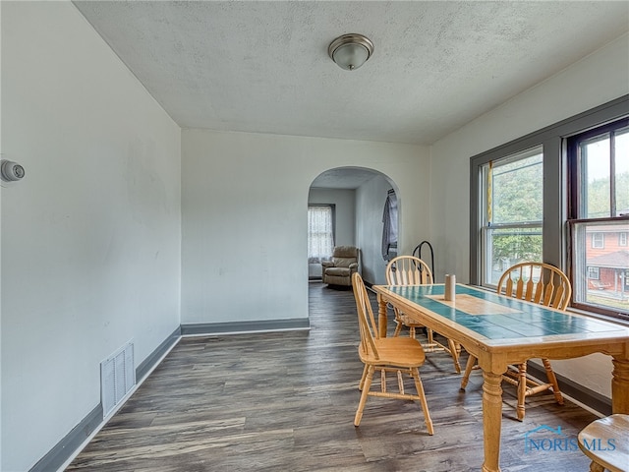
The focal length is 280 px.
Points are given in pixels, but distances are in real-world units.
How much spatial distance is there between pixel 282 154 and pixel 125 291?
2.35 meters

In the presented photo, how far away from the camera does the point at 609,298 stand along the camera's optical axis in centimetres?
195

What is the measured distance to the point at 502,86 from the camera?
241 centimetres

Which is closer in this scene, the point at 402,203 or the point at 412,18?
the point at 412,18

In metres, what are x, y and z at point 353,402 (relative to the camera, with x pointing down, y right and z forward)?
(1.20, 0.28, 2.03)

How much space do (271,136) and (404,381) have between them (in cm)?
308

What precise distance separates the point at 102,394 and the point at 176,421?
496 millimetres

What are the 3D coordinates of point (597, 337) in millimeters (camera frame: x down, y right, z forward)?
(457, 1270, 1264)

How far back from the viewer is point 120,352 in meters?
2.01

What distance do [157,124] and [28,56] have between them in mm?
1518

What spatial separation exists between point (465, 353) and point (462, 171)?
6.75ft

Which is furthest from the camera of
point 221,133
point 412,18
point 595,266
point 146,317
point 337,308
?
point 337,308

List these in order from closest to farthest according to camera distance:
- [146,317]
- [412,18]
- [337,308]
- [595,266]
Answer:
[412,18]
[595,266]
[146,317]
[337,308]

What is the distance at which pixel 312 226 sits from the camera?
307 inches

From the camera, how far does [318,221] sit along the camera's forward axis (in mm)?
7840

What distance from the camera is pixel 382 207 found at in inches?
229

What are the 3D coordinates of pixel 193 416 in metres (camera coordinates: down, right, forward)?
(1.21, -0.82, 1.89)

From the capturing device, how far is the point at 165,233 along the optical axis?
2932 millimetres

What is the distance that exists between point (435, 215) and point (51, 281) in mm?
3951

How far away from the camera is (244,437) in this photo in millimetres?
1698

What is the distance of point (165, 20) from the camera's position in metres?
1.68

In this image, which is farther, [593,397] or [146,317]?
[146,317]

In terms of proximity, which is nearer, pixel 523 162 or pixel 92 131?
pixel 92 131
